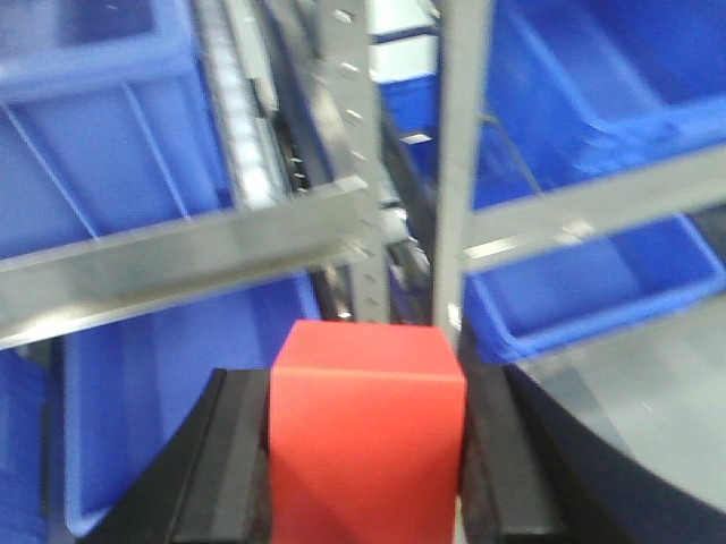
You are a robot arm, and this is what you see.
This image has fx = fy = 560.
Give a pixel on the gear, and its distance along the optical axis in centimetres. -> No gear in view, so I can't say.
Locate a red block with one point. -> (366,436)
